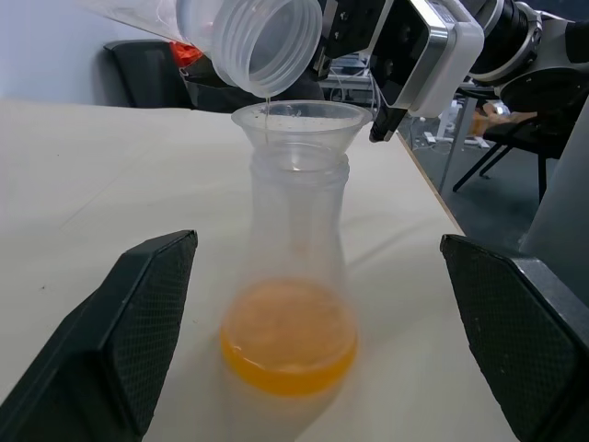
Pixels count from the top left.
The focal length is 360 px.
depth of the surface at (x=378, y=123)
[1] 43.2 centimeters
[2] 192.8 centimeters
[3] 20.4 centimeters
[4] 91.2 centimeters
[3]
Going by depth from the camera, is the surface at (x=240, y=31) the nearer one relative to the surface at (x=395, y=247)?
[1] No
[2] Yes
[2]
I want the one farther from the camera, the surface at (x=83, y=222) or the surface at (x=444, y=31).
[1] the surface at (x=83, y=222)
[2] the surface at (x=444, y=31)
[1]
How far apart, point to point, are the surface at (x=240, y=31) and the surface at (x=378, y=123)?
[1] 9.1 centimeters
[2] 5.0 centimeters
[1]
